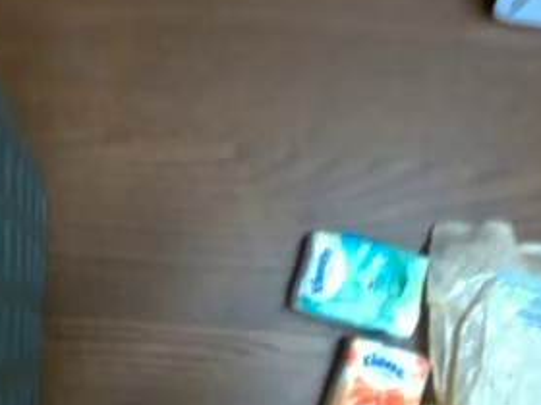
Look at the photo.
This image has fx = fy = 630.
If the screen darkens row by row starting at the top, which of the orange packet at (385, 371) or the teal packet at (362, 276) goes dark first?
the teal packet
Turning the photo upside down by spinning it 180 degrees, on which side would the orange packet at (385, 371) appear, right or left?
left
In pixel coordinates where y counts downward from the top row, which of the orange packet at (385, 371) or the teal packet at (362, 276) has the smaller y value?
the teal packet
